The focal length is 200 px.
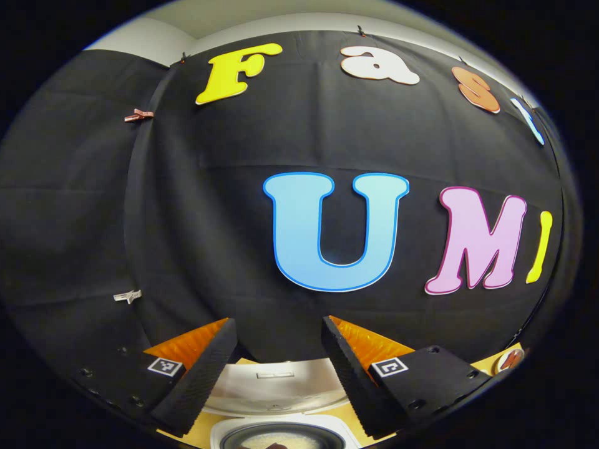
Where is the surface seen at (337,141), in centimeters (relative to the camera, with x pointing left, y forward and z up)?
(-9.4, 42.4, 22.0)

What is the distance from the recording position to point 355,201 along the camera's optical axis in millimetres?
429

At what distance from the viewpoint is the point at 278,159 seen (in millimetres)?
456

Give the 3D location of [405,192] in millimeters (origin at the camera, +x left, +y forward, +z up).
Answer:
(-242, 400, 82)

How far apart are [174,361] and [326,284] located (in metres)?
0.40

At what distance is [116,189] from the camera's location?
1.414ft

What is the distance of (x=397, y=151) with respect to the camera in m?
0.40

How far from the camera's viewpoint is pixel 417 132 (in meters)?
0.38

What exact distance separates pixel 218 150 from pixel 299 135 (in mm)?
225

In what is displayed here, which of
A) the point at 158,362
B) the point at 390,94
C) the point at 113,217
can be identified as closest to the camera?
the point at 158,362

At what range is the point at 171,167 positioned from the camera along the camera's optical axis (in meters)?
0.48

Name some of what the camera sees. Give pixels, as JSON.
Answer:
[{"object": "lid", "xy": [276, 386]}]

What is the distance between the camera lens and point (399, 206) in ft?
1.34

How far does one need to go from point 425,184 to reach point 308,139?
300 mm

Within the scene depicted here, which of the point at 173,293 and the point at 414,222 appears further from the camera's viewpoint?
the point at 173,293

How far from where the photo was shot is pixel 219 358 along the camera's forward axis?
9.1 centimetres

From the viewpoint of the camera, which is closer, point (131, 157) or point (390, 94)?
point (390, 94)

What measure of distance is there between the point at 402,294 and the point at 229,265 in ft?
1.42
